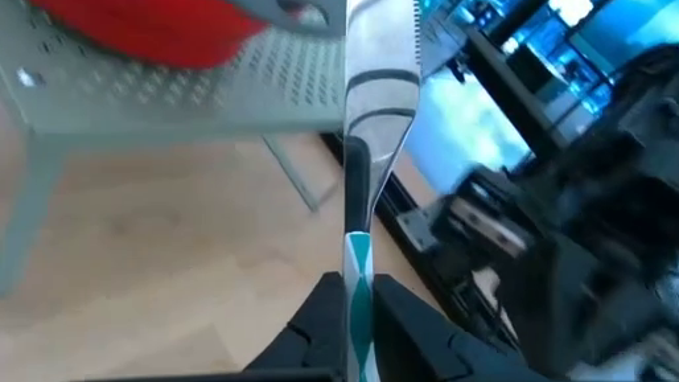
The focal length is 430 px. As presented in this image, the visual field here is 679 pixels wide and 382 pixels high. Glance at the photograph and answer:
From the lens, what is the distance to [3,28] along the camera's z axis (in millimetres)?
184

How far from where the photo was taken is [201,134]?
0.744ft

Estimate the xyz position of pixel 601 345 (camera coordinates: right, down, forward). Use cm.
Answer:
(12.9, 7.7, 21.2)

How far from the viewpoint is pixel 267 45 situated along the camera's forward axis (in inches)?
12.94

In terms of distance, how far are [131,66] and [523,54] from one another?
0.961 meters

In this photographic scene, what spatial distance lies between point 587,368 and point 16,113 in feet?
0.901

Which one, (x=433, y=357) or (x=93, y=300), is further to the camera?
(x=93, y=300)

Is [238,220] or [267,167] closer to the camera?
[238,220]

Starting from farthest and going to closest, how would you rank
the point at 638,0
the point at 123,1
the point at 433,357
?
1. the point at 638,0
2. the point at 123,1
3. the point at 433,357

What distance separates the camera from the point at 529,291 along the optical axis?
234 mm

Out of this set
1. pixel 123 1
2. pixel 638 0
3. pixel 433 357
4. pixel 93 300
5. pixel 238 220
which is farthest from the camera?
pixel 638 0

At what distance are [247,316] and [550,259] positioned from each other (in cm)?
23.2

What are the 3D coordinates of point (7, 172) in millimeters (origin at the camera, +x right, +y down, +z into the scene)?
(-241, -14, 298)

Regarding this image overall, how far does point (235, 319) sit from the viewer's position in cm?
33.9

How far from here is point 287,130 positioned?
0.280m

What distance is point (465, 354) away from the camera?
65mm

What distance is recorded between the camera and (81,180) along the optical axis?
332mm

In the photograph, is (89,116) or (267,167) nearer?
(89,116)

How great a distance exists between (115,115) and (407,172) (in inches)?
20.54

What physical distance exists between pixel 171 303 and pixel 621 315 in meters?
0.288

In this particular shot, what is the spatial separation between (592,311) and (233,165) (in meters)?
0.348

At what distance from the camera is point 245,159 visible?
1.548 ft

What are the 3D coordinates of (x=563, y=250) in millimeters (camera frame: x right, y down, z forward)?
(118, 32, 230)
